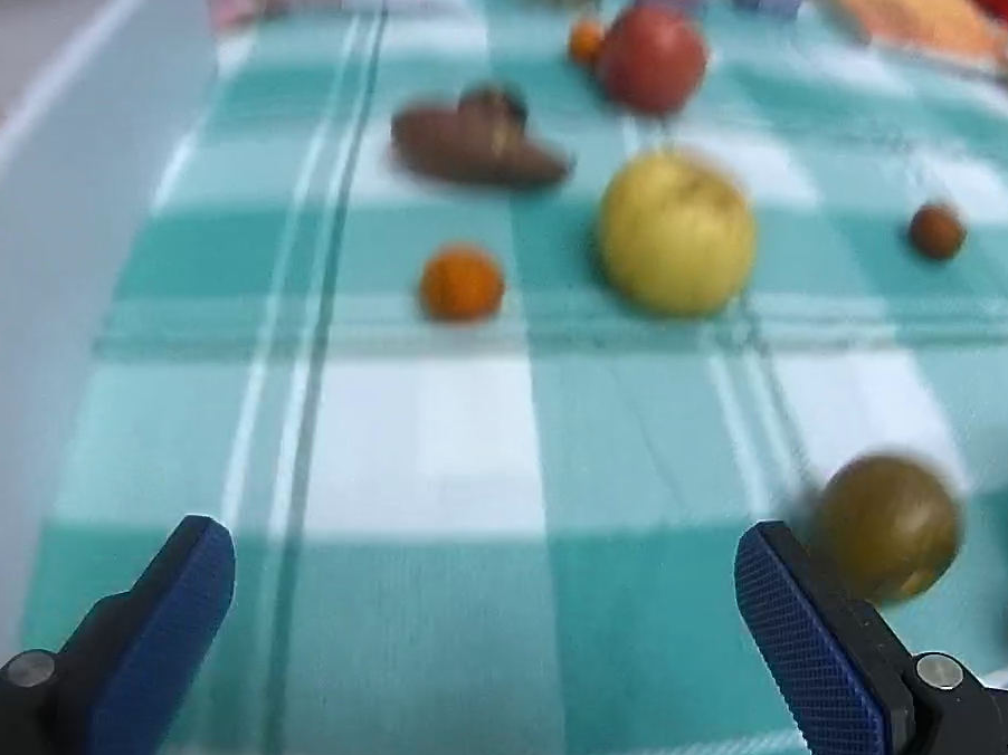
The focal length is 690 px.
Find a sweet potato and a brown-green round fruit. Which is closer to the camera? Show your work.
Sweet potato: pixel (478, 145), depth: about 31.1 cm
Brown-green round fruit: pixel (886, 526), depth: about 16.4 cm
Comparison: 16.4 < 31.1
Closer: brown-green round fruit
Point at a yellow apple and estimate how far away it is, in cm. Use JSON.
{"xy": [676, 235], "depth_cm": 24.4}
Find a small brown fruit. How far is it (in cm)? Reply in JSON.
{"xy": [937, 232], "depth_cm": 29.4}
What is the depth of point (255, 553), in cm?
19.9
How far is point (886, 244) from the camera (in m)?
0.31
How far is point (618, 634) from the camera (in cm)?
18.3
